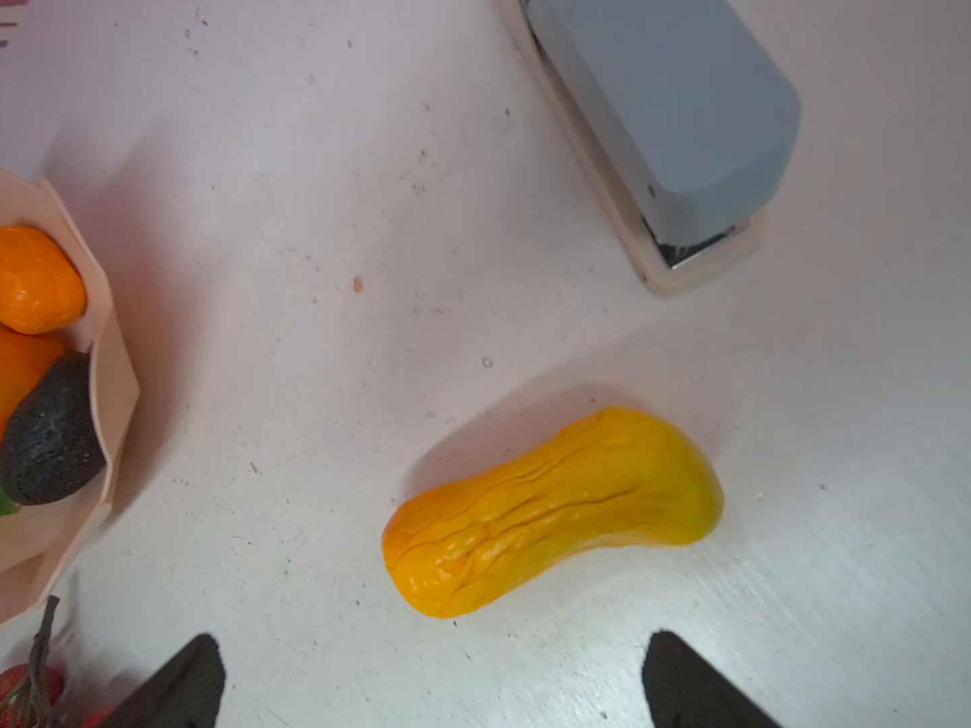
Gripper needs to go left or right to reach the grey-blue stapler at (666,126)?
Right
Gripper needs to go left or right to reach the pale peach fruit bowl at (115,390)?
Left
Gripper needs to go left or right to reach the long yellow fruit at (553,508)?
Right
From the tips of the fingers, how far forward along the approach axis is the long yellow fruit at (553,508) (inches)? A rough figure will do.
2 in
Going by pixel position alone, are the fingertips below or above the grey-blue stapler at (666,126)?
Below
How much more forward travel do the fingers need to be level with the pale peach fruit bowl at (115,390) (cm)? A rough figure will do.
14 cm
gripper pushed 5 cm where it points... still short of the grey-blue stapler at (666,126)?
Yep
